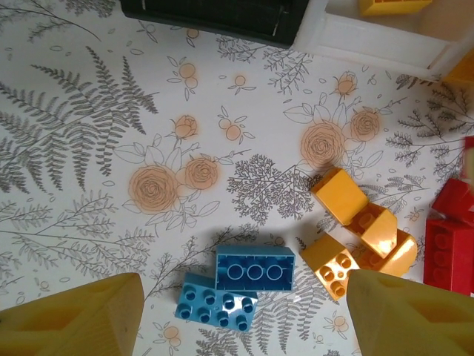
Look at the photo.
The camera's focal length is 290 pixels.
**If I put my fingers on the left side of the blue lego at pixel (203,304), from the camera's view, are they between the blue lego at pixel (203,304) and the yellow brick at pixel (336,192)?
A: yes B: no**
B: no

**If every pixel's x is replaced by image width minus x, does the blue lego at pixel (203,304) then sit to the left or right of the yellow brick at pixel (336,192)?
A: right B: left**
A: right

